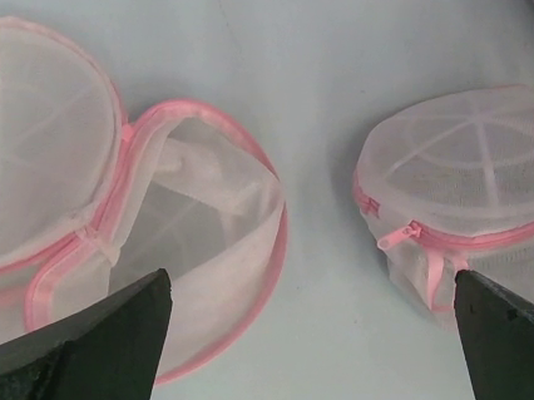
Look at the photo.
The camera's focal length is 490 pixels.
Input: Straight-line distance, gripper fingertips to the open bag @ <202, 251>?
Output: About 18.7cm.
